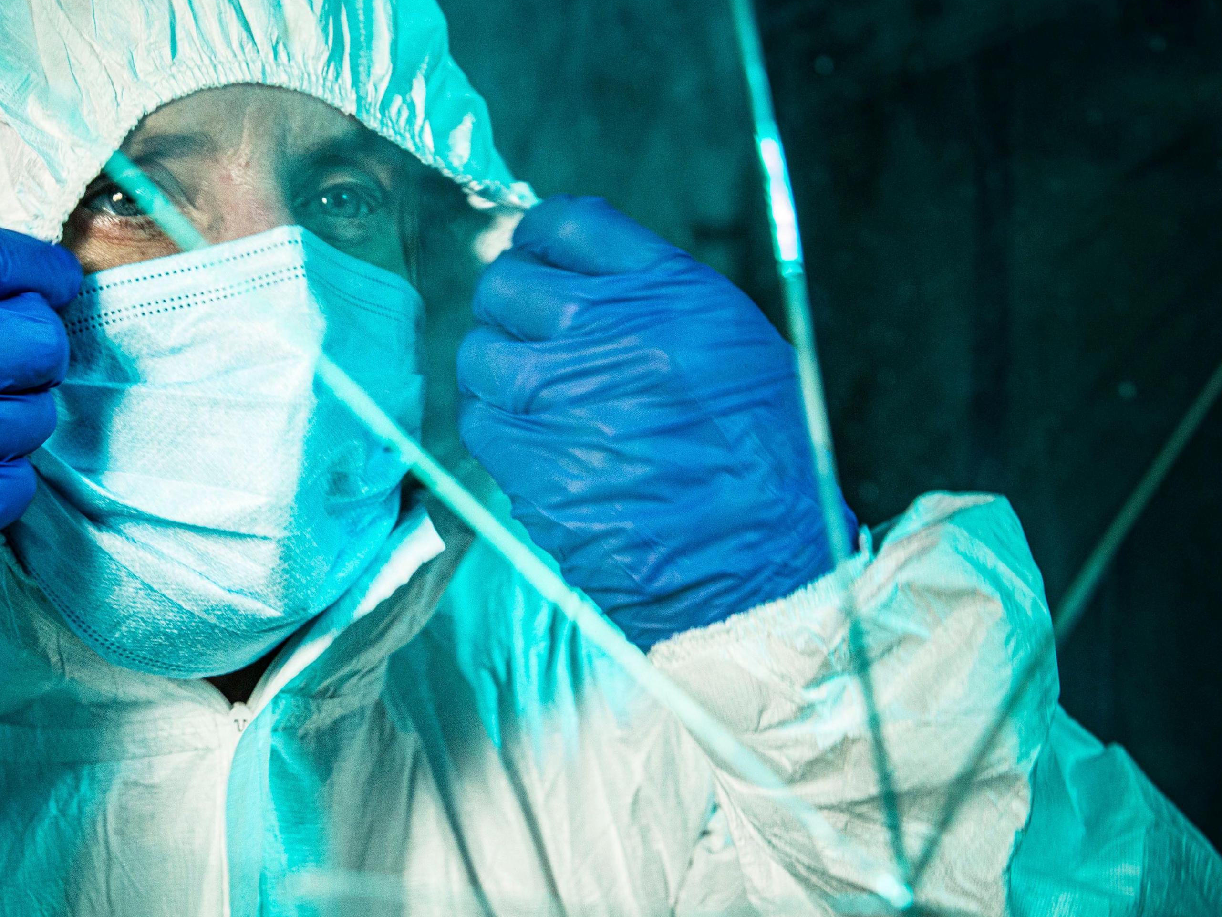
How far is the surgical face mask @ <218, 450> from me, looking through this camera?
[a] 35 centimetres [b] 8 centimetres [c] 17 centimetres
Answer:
[a]
